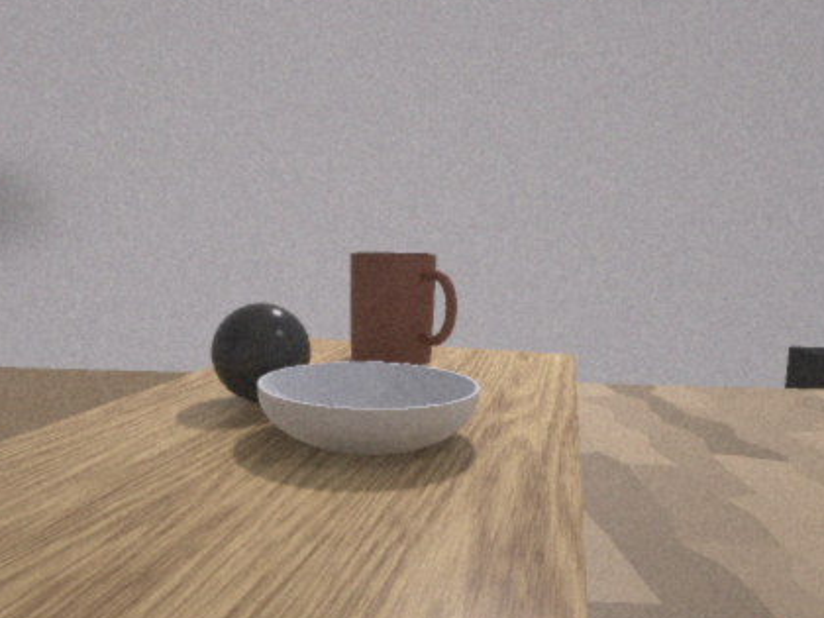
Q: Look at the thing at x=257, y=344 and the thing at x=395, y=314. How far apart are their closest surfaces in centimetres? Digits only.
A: 13.1
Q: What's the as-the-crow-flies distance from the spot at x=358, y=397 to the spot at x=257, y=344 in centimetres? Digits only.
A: 7.7
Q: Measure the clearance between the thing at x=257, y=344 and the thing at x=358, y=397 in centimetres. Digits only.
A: 0.8
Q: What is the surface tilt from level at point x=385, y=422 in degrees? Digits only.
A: 80
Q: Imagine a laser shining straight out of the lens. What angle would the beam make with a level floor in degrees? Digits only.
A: 6
